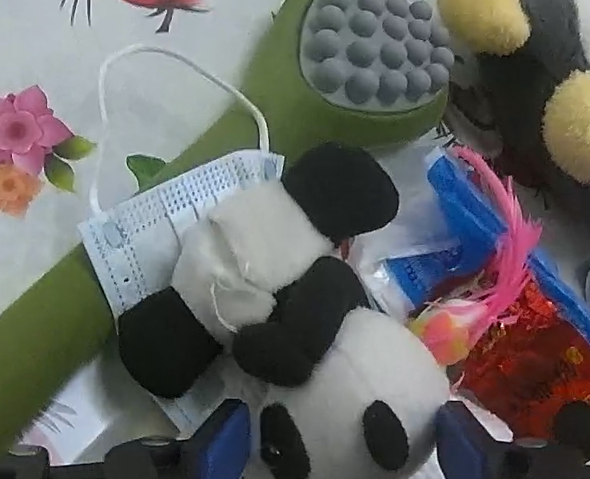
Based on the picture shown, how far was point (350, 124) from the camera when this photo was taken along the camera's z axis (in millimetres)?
263

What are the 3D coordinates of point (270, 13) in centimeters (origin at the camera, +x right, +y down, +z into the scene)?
(-1.5, -12.3, 31.0)

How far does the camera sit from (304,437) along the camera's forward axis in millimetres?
139

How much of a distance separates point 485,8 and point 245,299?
9.06 inches

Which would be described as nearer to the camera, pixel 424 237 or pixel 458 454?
pixel 458 454

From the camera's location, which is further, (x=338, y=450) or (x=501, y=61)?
(x=501, y=61)

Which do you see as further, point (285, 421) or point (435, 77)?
point (435, 77)

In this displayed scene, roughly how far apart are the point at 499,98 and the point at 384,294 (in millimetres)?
170

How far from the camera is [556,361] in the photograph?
0.227 m

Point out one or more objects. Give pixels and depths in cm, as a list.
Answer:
- blue face mask [154, 237]: 19.8 cm
- black-and-white panda plush [338, 381]: 14.0 cm
- green massage hammer [361, 37]: 27.0 cm

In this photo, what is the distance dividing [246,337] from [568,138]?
0.196 meters

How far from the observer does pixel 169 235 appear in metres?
0.202

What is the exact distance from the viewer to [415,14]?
29.6 cm

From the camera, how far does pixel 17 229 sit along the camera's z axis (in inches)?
8.13

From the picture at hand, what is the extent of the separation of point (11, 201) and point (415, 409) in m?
0.164

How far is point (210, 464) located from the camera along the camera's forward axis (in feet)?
0.341

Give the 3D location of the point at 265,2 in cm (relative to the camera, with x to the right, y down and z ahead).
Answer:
(-1.8, -13.0, 31.2)

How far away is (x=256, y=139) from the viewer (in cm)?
24.1
